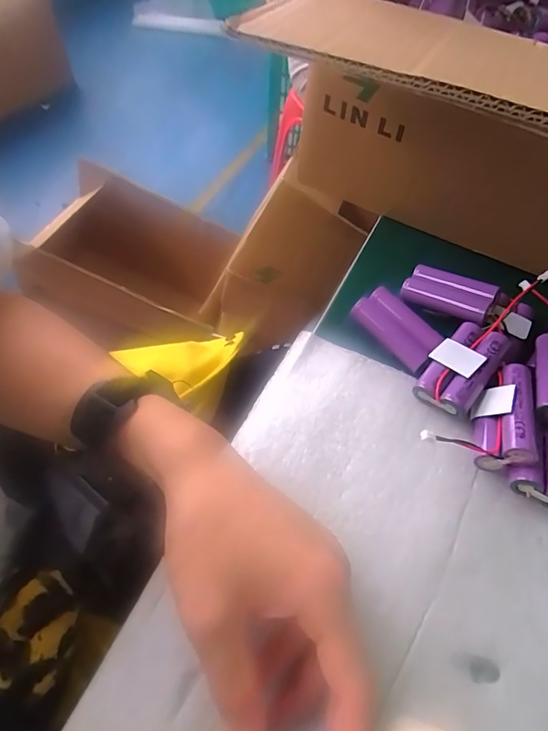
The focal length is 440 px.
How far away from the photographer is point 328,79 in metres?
0.31

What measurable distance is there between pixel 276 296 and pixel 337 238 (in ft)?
0.50

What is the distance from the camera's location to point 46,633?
11.54 inches

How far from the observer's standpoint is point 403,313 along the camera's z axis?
1.035 ft

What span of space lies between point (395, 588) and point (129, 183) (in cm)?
89.4

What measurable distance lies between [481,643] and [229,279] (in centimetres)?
57.0

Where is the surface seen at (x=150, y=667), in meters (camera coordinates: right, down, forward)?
(-0.056, 0.139, 0.221)

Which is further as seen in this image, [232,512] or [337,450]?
[337,450]

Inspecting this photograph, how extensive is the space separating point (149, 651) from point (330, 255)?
48.6 centimetres

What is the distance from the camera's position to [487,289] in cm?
31.0

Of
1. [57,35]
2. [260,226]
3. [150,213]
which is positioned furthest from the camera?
[57,35]

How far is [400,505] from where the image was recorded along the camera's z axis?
0.26 m

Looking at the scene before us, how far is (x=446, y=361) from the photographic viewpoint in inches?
10.98

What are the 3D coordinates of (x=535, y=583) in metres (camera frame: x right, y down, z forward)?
(0.142, 0.116, 0.238)

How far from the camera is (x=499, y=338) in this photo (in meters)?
0.28

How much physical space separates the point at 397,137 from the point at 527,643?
0.32m

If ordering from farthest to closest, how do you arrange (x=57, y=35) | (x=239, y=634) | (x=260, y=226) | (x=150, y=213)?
(x=57, y=35)
(x=150, y=213)
(x=260, y=226)
(x=239, y=634)

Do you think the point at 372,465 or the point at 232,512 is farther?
the point at 372,465

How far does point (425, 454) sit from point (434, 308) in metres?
0.12

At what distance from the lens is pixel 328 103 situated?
12.84 inches

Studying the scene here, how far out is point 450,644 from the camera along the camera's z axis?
0.23 m

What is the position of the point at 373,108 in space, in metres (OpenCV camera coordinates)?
(0.073, -0.188, 0.304)

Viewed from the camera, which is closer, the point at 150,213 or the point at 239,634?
the point at 239,634
